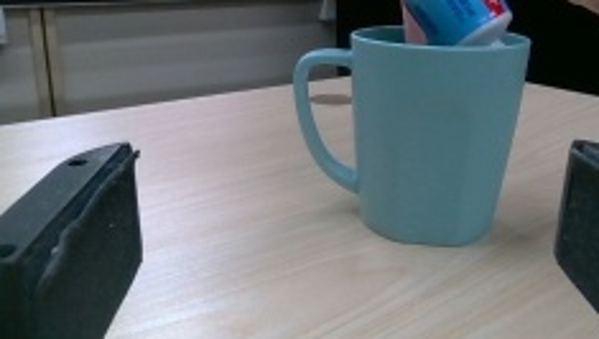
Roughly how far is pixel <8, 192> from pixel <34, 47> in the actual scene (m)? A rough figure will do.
It's about 1.17 m.
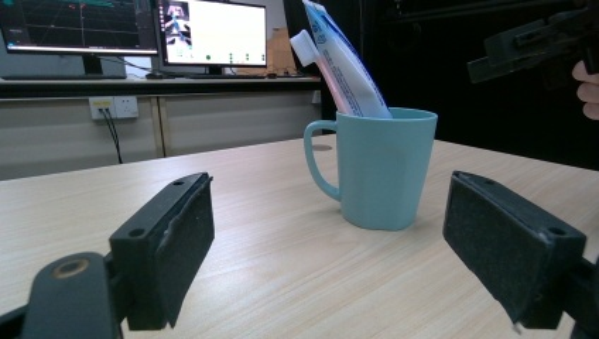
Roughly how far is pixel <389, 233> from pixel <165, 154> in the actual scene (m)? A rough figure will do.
It's about 1.39 m.
